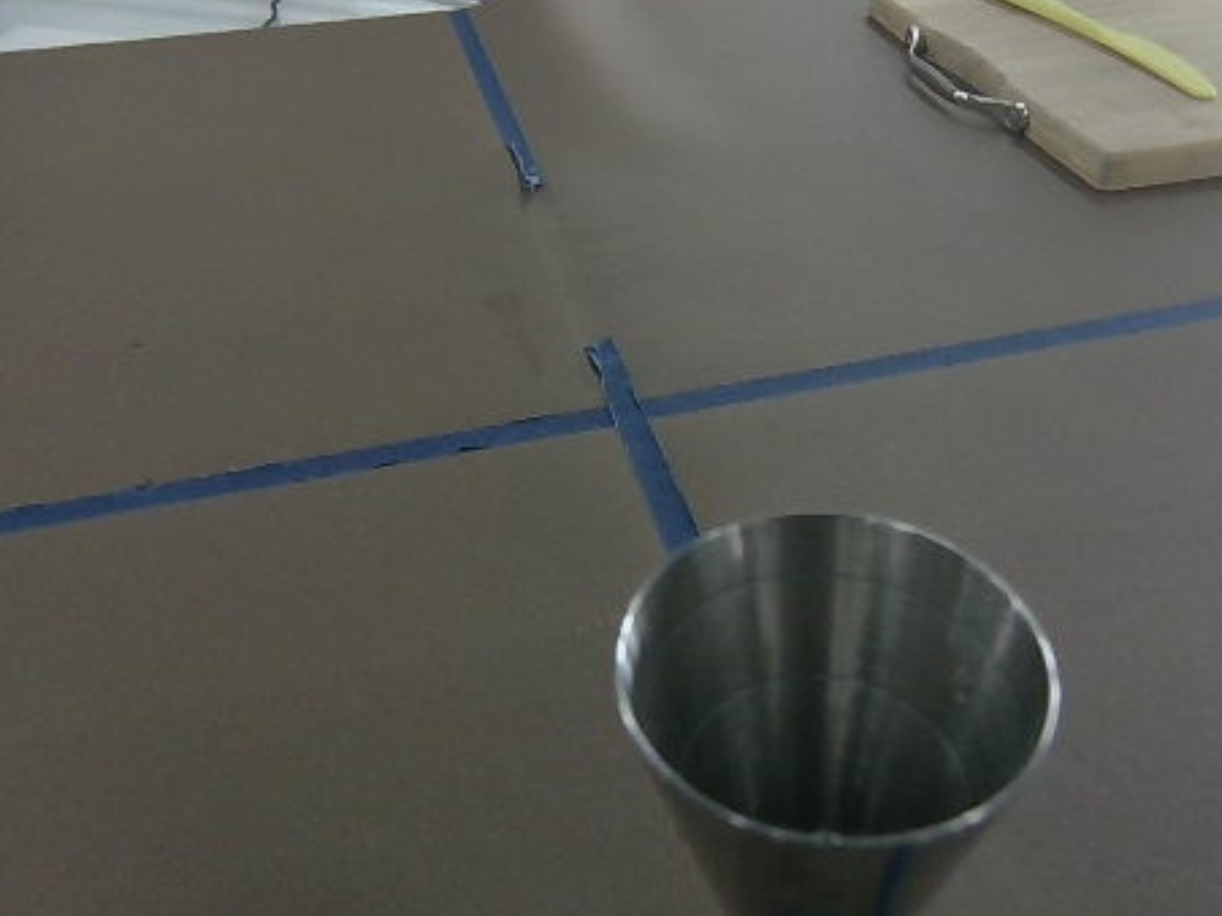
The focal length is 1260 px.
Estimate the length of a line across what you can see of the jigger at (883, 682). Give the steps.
Physical size ≈ 4.5 cm
Edges: (668, 804), (1023, 605)
Apparent size = sqrt((1023 - 668)^2 + (804 - 605)^2) = 407 px
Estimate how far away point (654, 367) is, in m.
0.392
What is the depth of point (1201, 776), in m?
0.260
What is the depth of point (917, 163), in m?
0.519
